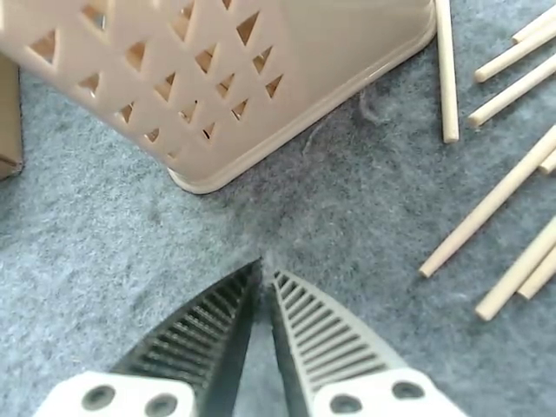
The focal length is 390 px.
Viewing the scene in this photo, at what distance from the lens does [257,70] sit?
0.451 ft

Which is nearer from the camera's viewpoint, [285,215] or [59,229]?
[285,215]

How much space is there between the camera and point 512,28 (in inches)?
6.49

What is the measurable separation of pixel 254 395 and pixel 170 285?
5.8 cm

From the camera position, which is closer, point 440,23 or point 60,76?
point 60,76

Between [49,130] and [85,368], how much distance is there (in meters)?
0.134

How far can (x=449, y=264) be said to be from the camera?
14.4 cm

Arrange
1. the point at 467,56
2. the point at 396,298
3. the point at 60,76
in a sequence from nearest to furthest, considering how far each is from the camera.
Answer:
the point at 60,76 < the point at 396,298 < the point at 467,56

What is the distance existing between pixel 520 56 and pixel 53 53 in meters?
0.165

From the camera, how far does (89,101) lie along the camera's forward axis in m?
0.115

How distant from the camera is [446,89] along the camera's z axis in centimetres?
16.0

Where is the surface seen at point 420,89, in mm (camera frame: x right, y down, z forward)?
(61, -51, 168)

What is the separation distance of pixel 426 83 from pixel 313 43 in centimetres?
5.8

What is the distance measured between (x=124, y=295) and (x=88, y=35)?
11.7cm

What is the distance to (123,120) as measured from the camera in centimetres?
12.8

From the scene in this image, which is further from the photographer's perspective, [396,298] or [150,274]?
[150,274]

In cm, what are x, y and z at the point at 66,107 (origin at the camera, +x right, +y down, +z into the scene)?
(-12.1, -5.8, 22.6)

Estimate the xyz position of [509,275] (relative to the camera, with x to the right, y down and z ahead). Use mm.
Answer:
(79, 23, 134)

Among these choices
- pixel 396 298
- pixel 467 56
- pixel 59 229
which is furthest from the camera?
pixel 59 229

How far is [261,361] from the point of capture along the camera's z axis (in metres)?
0.152

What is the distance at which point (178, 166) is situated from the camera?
161 mm

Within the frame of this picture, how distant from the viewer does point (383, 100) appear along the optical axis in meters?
0.171

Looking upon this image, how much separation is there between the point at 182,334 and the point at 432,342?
0.088 meters
